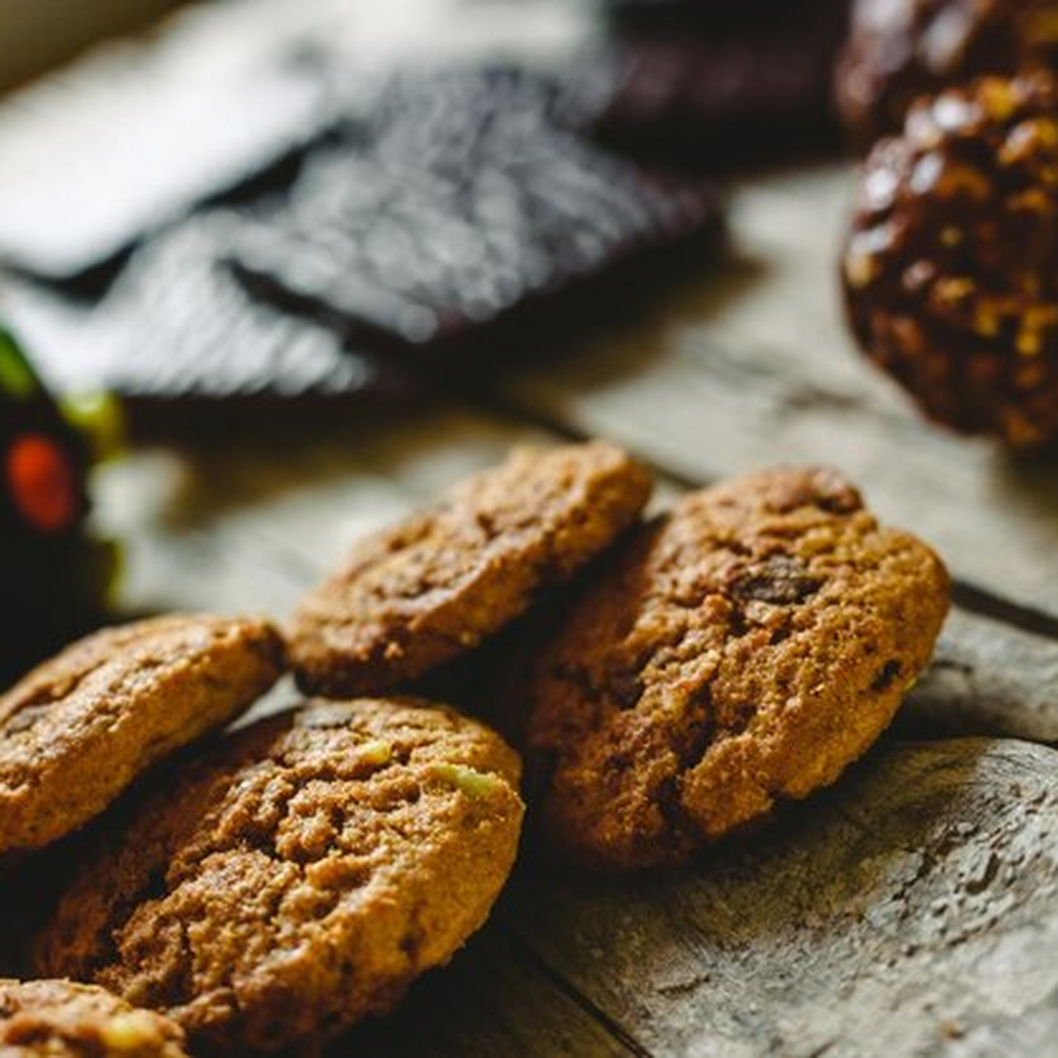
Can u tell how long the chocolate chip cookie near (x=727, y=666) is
I make the chocolate chip cookie near (x=727, y=666) about 5.1 centimetres.
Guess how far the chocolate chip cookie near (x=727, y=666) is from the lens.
I'd estimate 26.0 centimetres.
